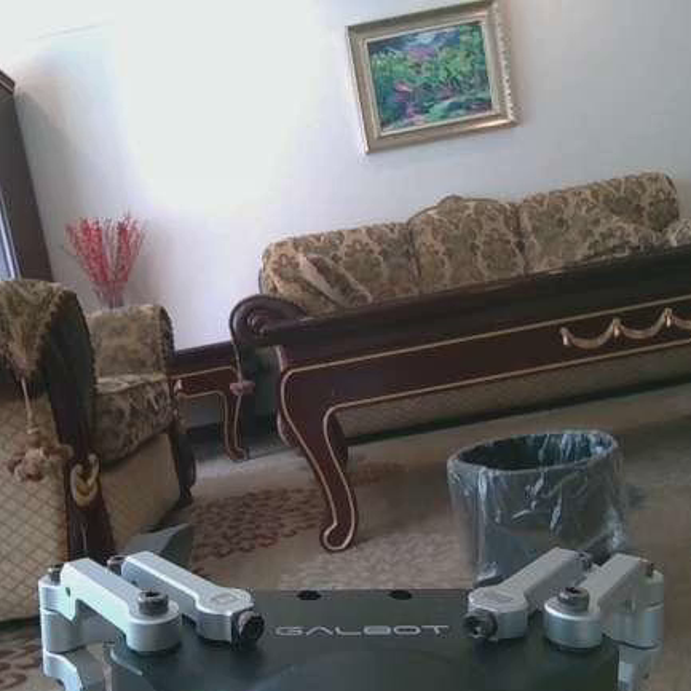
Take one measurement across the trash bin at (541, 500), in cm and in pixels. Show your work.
Real span ~ 20.8 cm
Edges: (460, 518), (622, 484)
Span in the image = sqrt((622 - 460)**2 + (518 - 484)**2) = 166 px
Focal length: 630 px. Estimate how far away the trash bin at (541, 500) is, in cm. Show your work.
Distance = focal length * real span / span in the image = 630 * 20.8 / 166 = 78.9 cm
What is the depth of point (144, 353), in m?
1.94
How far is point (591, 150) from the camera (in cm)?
330.6
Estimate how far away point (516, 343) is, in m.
1.33
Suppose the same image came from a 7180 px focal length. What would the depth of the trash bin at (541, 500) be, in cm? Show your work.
Distance = focal length * real span / span in the image = 7180 * 20.8 / 166 = 899.7 cm
